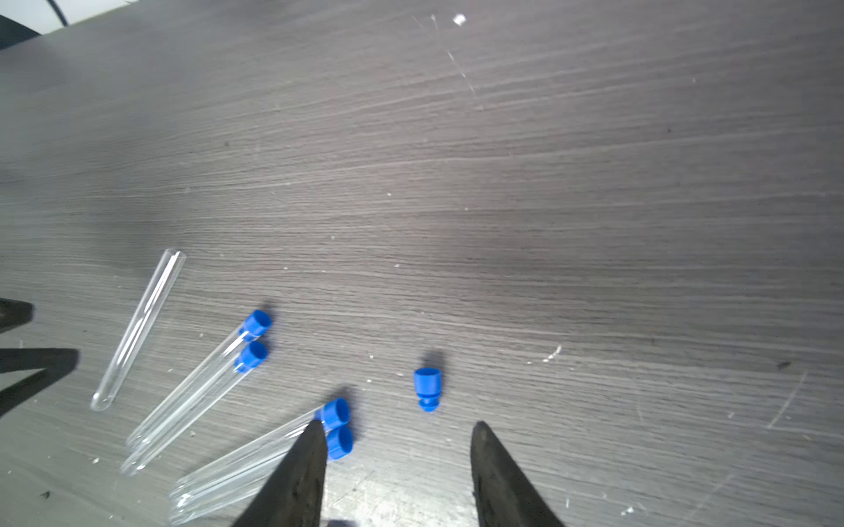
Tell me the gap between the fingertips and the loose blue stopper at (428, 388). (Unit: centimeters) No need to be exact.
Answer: Roughly 8cm
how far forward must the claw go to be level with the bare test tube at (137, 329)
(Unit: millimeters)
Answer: Roughly 160mm
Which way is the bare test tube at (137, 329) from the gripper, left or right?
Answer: Left
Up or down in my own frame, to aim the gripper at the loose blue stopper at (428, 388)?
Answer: Down
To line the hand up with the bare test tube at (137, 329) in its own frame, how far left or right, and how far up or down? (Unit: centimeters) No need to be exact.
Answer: 26cm left, 9cm down
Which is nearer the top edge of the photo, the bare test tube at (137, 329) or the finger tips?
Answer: The bare test tube at (137, 329)
